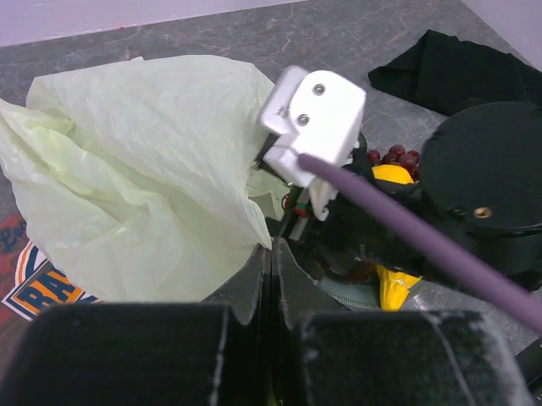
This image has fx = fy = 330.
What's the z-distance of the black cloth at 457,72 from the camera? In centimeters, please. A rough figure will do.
59 centimeters
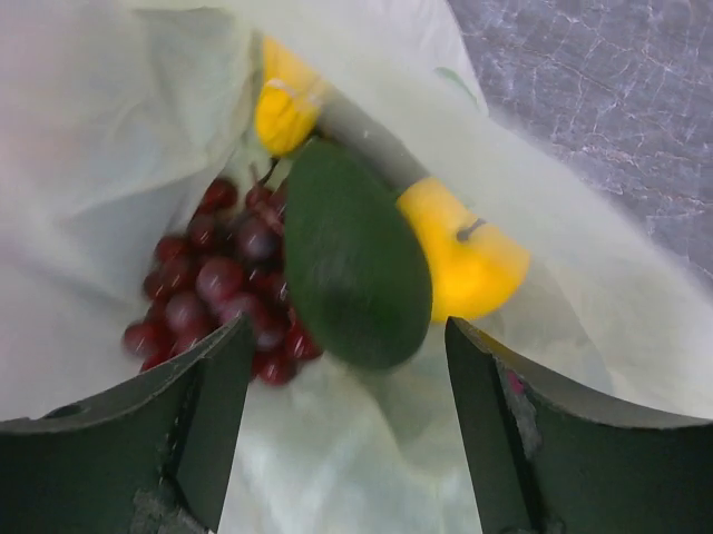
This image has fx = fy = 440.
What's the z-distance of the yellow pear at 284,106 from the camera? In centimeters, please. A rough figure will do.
24 centimeters
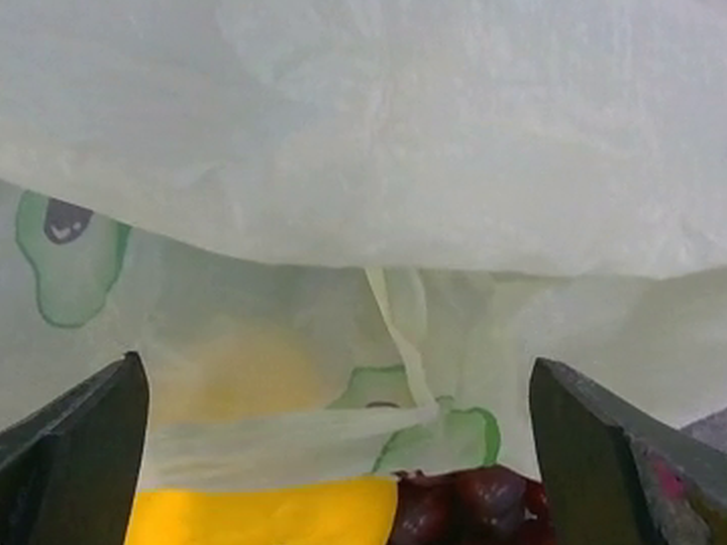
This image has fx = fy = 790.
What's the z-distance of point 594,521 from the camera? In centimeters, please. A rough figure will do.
11 centimeters
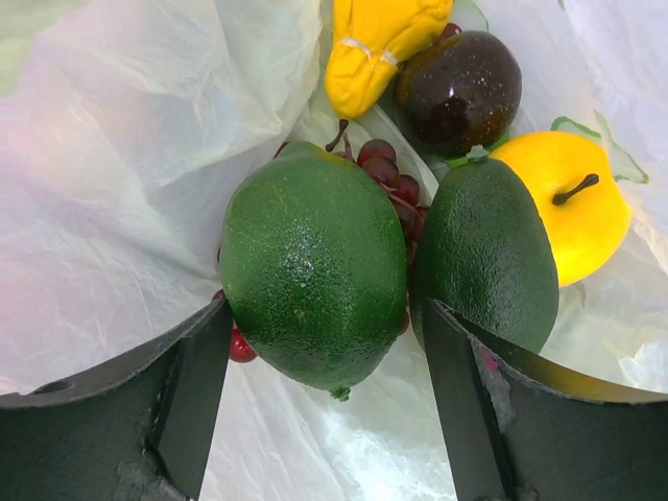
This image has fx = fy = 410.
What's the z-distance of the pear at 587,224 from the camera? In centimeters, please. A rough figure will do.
17 centimeters
